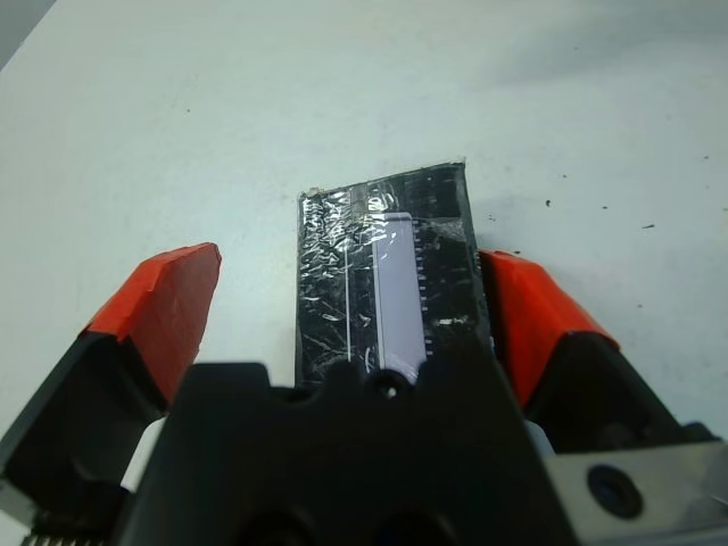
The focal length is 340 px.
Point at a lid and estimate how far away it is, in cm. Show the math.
Position in the image: (387, 274)
Endpoints: (298, 292), (478, 266)
Size in the image = √((478 − 298)² + (292 − 266)²) = 182 px
True size ≈ 5.6 cm
Distance from the camera = focal length × true size ÷ size in the image = 340 × 5.6 ÷ 182 = 10.5 cm
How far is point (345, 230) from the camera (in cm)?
11.4
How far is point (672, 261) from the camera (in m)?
0.114
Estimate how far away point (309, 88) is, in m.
0.186
